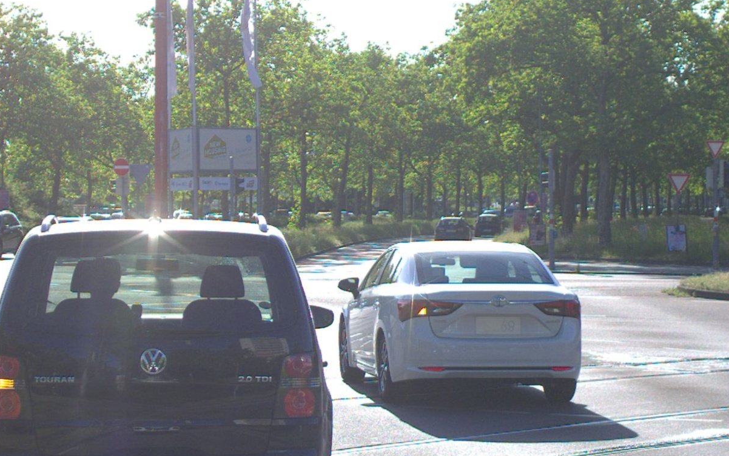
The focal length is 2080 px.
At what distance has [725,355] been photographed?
85.0 ft

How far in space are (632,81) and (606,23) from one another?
2.92 meters

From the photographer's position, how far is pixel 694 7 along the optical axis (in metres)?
73.6

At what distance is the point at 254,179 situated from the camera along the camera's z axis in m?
65.4

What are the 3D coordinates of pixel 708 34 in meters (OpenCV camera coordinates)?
(12.33, -6.91, 74.94)

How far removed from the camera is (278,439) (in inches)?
360

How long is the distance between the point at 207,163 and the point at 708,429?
5618 centimetres

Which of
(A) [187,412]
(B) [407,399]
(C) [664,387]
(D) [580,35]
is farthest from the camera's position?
(D) [580,35]

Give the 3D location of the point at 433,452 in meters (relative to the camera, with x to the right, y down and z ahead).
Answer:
(0.51, 1.66, 15.46)

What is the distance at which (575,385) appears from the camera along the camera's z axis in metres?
17.7

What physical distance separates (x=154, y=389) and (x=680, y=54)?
7030cm

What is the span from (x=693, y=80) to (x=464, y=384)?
62.6m

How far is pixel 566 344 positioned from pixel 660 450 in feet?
6.97

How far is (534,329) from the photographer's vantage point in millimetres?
17774

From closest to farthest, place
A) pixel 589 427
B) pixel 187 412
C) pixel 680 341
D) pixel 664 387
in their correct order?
pixel 187 412, pixel 589 427, pixel 664 387, pixel 680 341

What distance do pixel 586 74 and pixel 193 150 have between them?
46.6 ft

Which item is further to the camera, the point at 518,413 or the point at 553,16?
the point at 553,16

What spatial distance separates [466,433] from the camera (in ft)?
55.5

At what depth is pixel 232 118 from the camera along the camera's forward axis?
78.2 metres

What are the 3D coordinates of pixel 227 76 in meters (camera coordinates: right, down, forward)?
(-5.27, -5.80, 79.87)

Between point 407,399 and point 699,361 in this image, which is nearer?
point 407,399

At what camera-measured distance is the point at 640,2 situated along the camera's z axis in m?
77.3
